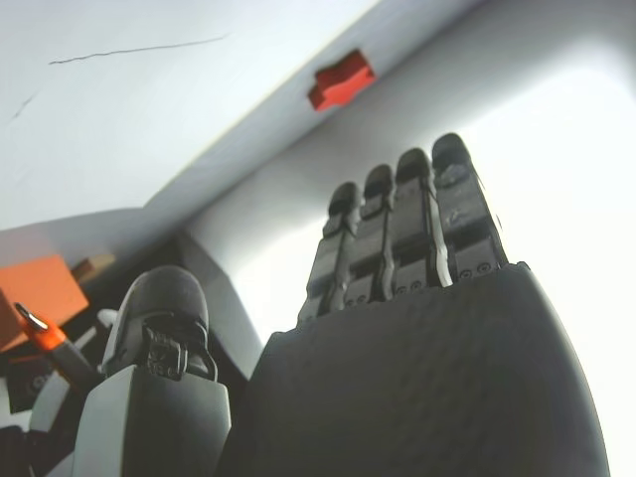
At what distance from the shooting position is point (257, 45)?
0.593 feet

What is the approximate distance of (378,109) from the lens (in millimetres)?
373

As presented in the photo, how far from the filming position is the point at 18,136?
0.143m

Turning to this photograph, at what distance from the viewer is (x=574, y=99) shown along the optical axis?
31.2cm

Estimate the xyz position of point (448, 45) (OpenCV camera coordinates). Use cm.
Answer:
(11.0, -21.2, 33.2)

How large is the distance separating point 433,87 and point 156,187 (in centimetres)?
29.4

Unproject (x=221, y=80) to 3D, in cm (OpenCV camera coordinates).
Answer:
(-7.1, -10.3, 19.4)

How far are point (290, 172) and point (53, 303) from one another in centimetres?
28.4

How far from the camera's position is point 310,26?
0.190 metres

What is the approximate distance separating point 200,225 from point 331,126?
0.255 m

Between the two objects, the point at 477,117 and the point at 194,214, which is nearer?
the point at 477,117

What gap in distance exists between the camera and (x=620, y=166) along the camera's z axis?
315mm

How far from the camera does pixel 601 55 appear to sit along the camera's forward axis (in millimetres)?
295

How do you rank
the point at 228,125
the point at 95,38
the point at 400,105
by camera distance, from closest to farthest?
1. the point at 95,38
2. the point at 228,125
3. the point at 400,105

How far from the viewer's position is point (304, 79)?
0.263m

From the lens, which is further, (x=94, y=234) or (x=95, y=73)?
(x=94, y=234)

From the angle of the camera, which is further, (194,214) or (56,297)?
(194,214)

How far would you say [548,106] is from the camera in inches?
12.65

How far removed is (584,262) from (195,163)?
41.3 centimetres

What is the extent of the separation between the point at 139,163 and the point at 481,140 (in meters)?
0.324

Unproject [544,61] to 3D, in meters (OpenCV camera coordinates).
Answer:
(0.195, -0.185, 0.310)

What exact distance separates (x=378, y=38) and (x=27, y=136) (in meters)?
0.245

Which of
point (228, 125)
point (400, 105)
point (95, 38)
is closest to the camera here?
point (95, 38)
